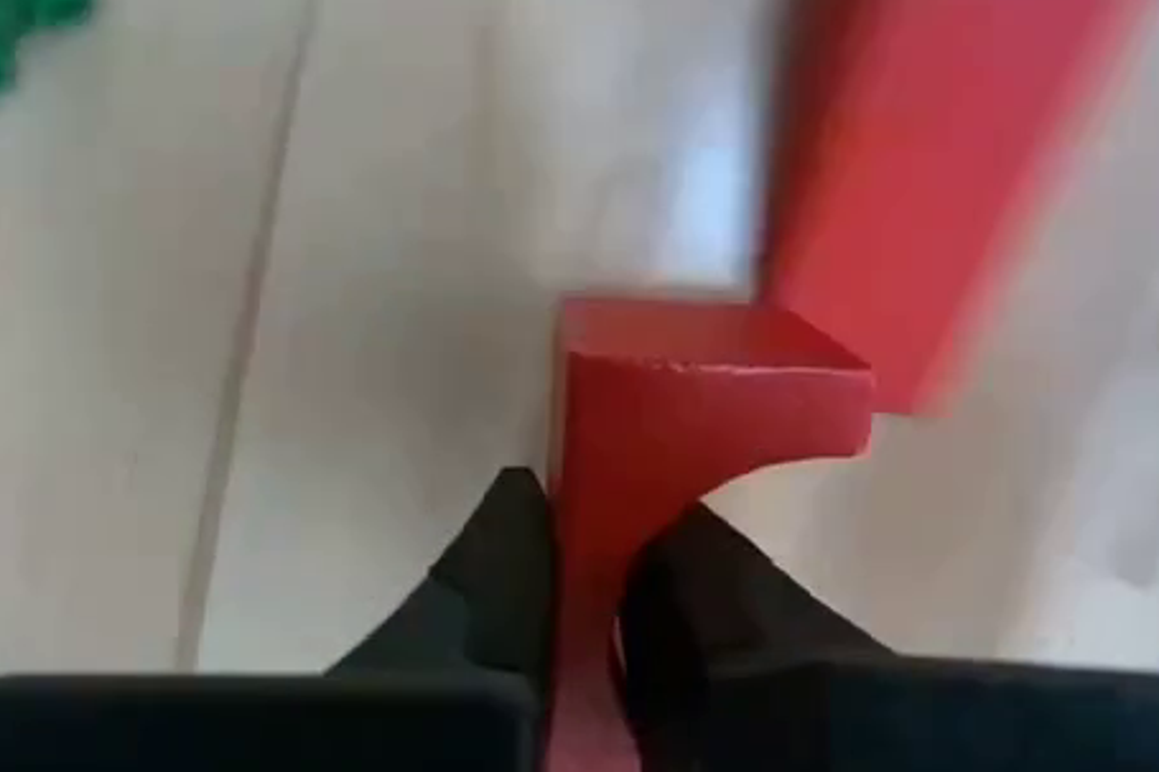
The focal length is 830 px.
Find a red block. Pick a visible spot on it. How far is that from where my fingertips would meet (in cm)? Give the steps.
Where the fingertips would meet: at (553, 507), depth: about 10.9 cm
Red block: at (959, 34), depth: about 9.1 cm
Ahead = object depth - fingertip depth = 9.1 - 10.9 = -1.8 cm
Right of the fingertips: about 4.3 cm
Down from the fingertips: about -5.5 cm
Distance = sqrt(ahead^2 + right^2 + down^2) = sqrt((-1.8)^2 + 4.3^2 + (-5.5)^2) = 7.2 cm
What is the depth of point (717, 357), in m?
0.082
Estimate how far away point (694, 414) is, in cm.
8.0
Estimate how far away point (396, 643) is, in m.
0.063
